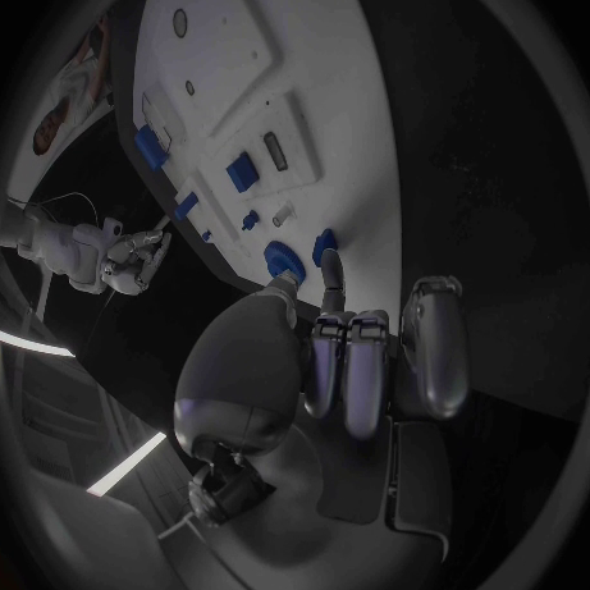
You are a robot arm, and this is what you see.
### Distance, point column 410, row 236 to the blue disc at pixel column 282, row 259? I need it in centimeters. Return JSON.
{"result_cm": 14.3}

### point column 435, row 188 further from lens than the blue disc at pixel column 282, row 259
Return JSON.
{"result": false}

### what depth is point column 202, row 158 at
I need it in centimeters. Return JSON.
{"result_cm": 17.5}

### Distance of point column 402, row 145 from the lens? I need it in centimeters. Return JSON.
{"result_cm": 7.2}

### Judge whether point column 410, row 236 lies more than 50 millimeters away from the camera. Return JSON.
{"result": true}

